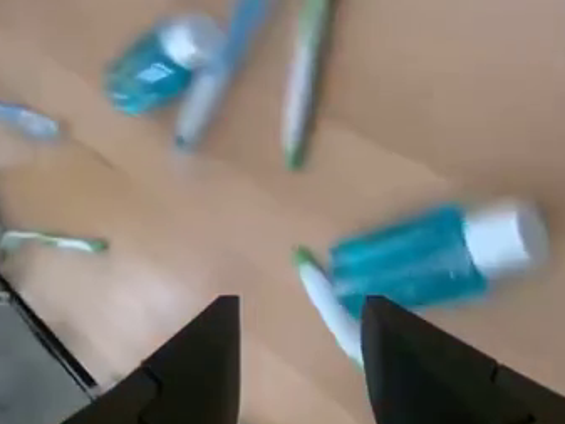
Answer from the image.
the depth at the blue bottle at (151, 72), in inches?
Close to 11.7 in.

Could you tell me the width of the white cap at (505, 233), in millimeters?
It measures about 27 mm.

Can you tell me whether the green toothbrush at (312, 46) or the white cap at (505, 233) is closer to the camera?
The white cap sits closer.

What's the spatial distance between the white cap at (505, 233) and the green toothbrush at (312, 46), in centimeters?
About 11.4 cm, straight-line.

